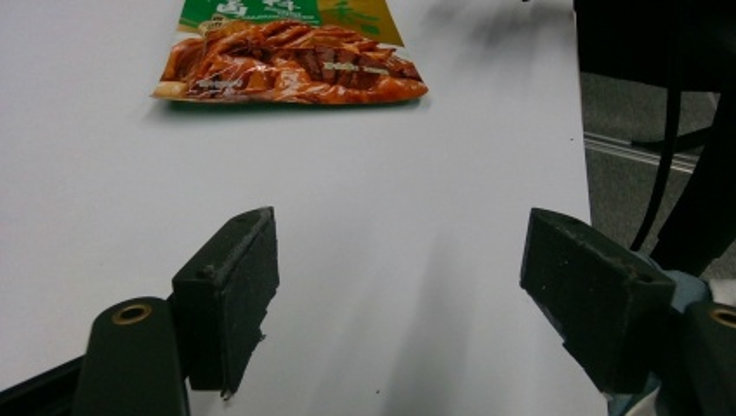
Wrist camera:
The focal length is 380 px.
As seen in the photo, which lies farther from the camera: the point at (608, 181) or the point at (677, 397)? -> point at (608, 181)
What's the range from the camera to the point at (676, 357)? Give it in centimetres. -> 6.3
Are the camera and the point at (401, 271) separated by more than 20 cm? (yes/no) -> No
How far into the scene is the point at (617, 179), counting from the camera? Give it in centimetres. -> 109.4
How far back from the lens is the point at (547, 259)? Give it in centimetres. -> 8.6
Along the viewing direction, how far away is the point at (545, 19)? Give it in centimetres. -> 31.9
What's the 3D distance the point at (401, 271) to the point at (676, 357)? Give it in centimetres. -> 9.7
